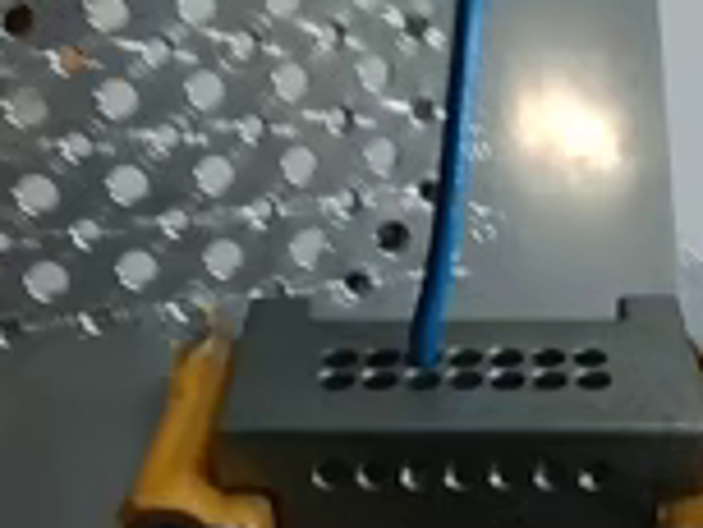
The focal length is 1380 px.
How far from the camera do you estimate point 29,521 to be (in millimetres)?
326

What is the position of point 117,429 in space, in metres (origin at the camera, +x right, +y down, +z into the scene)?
(-0.054, 0.038, 0.326)

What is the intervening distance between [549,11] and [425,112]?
0.128 feet

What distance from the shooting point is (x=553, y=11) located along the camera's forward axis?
329mm

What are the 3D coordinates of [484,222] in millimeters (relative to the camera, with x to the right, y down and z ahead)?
(32, -10, 333)

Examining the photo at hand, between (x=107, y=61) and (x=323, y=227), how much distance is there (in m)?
0.062

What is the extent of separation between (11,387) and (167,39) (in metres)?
0.087

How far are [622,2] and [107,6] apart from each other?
0.122 metres

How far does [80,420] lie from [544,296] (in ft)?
0.373

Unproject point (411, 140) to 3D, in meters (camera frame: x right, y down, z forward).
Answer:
(0.014, -0.030, 0.327)

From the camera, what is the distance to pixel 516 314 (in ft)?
1.125

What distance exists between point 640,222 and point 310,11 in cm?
9.7

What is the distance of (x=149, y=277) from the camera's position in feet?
1.058

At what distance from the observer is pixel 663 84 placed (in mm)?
336

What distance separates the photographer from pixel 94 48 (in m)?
0.314

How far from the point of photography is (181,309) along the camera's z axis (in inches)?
12.80

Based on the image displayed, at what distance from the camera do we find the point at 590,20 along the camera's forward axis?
0.331 meters

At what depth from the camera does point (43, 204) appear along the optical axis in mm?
317
